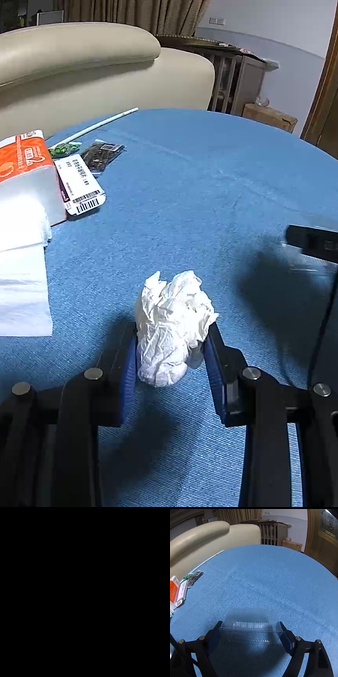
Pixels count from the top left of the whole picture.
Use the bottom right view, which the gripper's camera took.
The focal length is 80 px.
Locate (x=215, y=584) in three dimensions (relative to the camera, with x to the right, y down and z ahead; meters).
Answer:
(-0.117, -0.027, 0.222)

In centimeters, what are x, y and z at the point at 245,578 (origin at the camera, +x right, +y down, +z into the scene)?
(-2.6, -4.1, 22.7)

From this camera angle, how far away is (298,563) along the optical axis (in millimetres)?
287

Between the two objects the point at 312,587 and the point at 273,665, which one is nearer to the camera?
the point at 273,665

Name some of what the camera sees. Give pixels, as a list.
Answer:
- clear plastic clamshell box [250, 625]

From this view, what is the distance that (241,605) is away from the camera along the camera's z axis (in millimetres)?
167

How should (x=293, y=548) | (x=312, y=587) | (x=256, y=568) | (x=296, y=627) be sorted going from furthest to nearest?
1. (x=293, y=548)
2. (x=256, y=568)
3. (x=312, y=587)
4. (x=296, y=627)

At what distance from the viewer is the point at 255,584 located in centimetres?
20.7

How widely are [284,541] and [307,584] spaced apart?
6.343 feet

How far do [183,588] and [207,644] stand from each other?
0.26 meters

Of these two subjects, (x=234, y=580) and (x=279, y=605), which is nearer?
(x=279, y=605)

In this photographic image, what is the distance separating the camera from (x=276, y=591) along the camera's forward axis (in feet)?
0.62

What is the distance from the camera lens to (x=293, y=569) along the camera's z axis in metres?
0.25

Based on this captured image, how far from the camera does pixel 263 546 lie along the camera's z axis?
43.9 centimetres

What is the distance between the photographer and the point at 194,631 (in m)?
0.12

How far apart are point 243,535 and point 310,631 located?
2.304ft

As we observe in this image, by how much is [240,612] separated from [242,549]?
1.305 feet

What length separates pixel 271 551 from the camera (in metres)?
0.38
